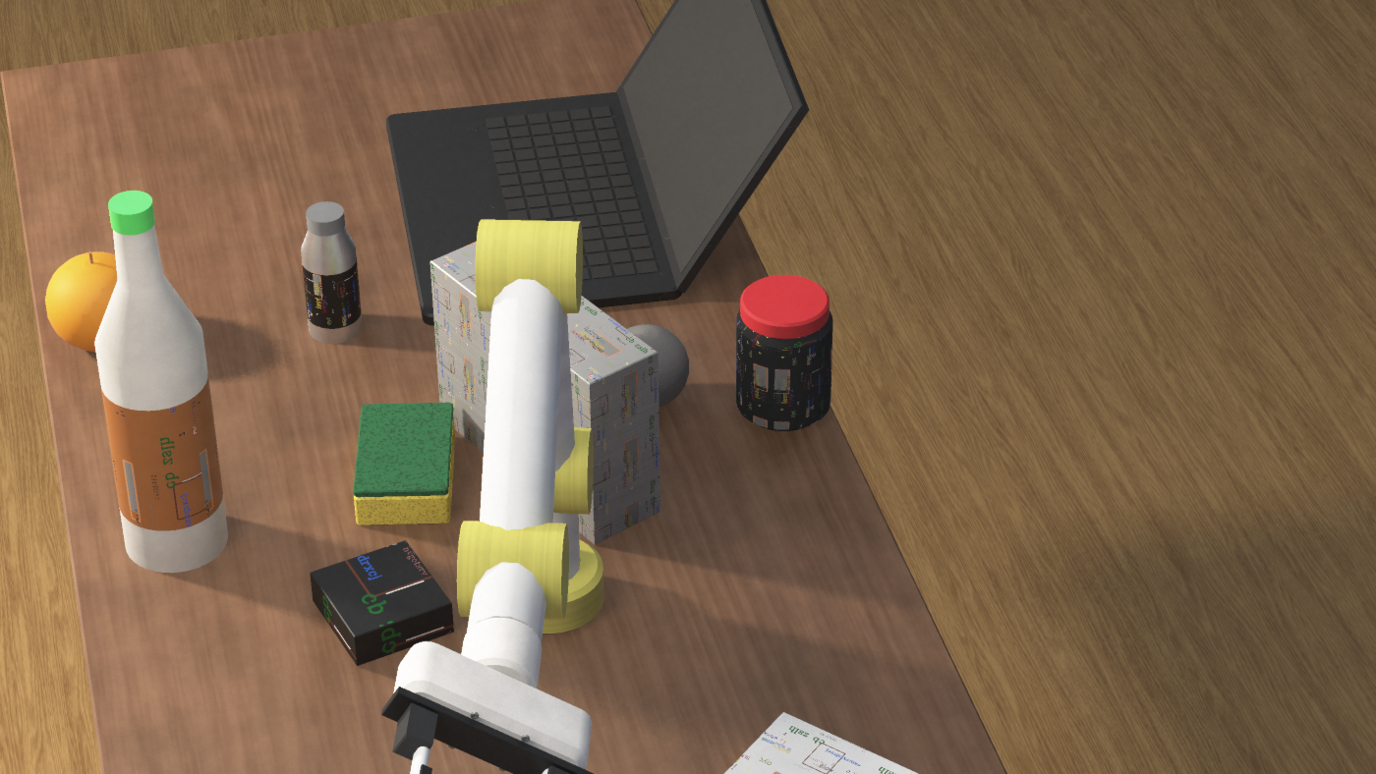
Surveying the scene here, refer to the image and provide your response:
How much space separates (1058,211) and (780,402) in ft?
6.33

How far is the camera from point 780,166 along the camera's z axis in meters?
4.34

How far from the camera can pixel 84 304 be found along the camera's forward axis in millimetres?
2445

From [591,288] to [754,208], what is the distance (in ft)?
5.68

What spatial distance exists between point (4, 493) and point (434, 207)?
1.32 meters

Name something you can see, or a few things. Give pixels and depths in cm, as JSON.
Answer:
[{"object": "bottle", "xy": [157, 406], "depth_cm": 218.2}, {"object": "sponge", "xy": [404, 464], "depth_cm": 232.1}]

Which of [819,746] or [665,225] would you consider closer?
[819,746]

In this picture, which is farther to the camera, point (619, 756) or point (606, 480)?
point (606, 480)

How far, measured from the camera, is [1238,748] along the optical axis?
11.138 feet

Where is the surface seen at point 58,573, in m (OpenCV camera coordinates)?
(-0.742, 0.220, 3.646)

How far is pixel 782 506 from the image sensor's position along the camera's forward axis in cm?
233.1

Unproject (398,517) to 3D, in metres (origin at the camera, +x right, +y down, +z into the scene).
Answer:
(-0.216, 0.097, 2.310)

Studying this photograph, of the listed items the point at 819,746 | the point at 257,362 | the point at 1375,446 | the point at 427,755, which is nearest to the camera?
the point at 427,755

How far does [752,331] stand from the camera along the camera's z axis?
92.92 inches

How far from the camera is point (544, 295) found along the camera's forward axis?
6.562ft

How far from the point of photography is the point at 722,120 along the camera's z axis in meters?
2.57

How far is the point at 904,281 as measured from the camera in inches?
161.96

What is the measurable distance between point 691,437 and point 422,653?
0.61 metres
